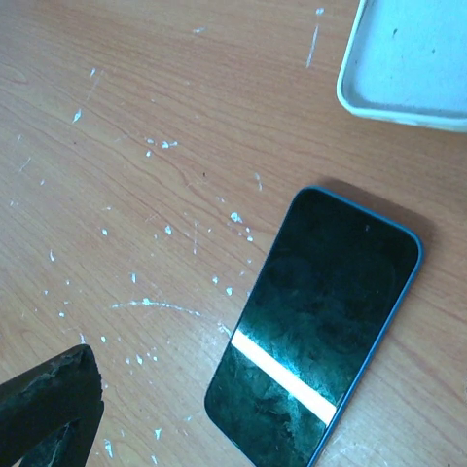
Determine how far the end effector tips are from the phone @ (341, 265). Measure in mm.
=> From the end effector fingertips to the phone @ (341, 265) it is 92 mm.
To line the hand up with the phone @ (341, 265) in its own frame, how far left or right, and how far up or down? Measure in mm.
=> In the gripper frame, pointing the fingers straight at the phone @ (341, 265) calls for a shift of 28 mm to the right and 25 mm down.
